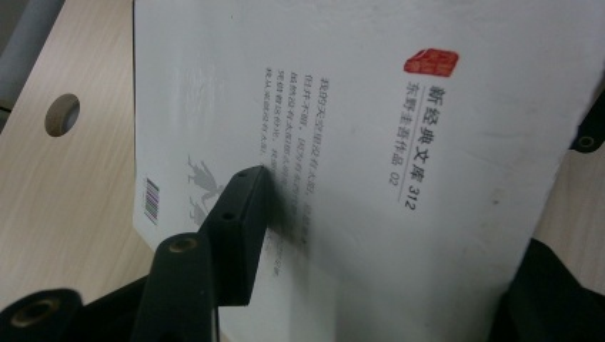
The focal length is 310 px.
### Report the depth value at the point at column 36, row 285.
1) 23 inches
2) 5 inches
3) 11 inches
4) 47 inches
3)

### hey which is further back, the white book at column 371, row 141 or the point at column 271, row 56
1) the white book at column 371, row 141
2) the point at column 271, row 56
2)

### depth of the point at column 424, row 267
1) 2 inches
2) 5 inches
3) 3 inches
3)

### Who's farther from the camera here, the point at column 201, row 305 or the point at column 393, row 211?
1) the point at column 393, row 211
2) the point at column 201, row 305
1)

